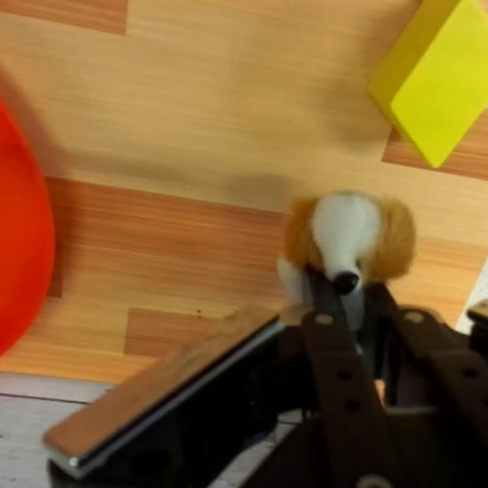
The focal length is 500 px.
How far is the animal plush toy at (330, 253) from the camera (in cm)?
16.8
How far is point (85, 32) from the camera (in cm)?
18.3
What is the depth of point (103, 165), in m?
0.207
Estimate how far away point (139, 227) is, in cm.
22.2
